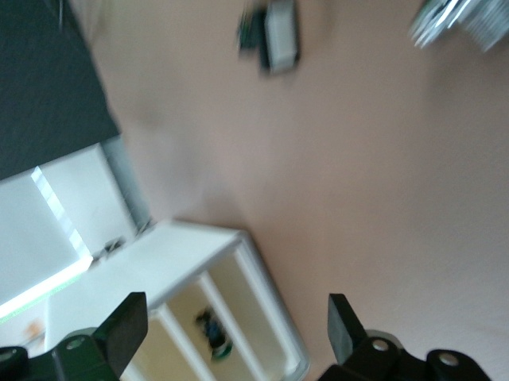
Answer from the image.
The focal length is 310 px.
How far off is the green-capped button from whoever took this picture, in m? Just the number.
0.505
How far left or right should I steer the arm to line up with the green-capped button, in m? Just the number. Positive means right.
-0.058
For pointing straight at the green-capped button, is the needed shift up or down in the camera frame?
down
